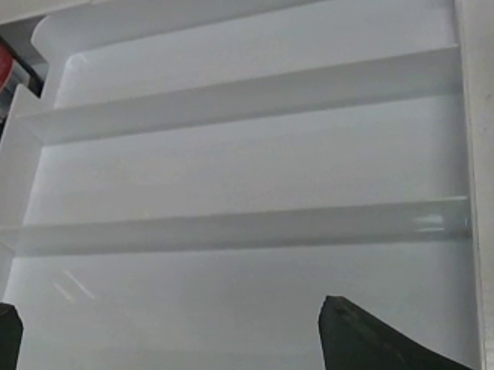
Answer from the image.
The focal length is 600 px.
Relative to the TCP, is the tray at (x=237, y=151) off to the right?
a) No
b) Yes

b

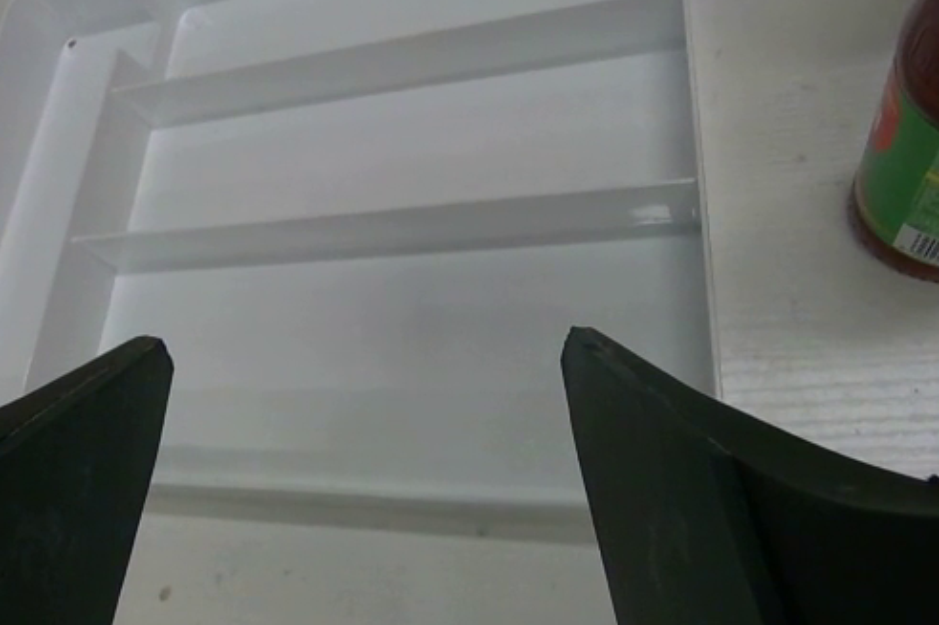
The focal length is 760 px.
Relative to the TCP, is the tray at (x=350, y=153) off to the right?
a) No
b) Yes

a

